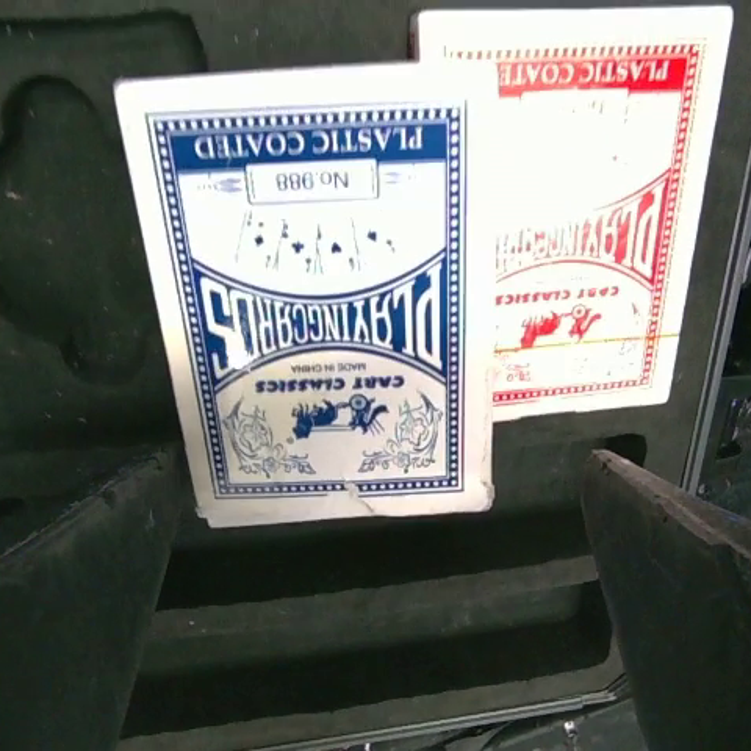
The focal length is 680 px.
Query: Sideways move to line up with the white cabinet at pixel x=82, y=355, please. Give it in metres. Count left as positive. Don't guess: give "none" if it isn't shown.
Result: none
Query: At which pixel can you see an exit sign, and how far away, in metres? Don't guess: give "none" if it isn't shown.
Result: none
